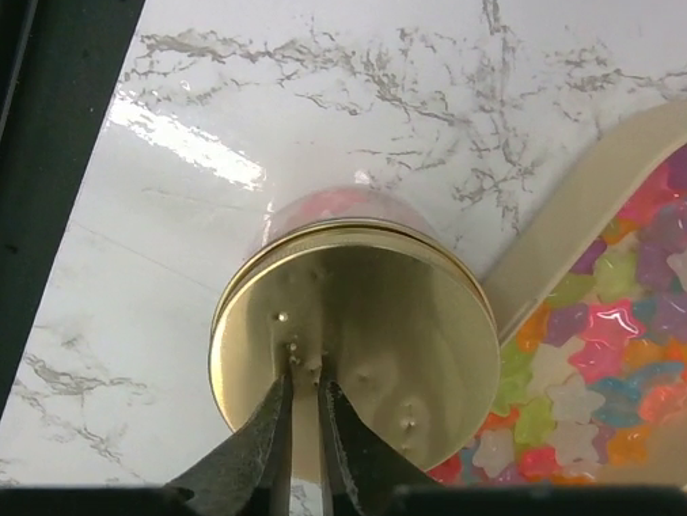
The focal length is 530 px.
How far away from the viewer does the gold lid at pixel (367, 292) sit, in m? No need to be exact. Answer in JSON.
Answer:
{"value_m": 0.14}
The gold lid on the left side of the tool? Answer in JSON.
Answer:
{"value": false}
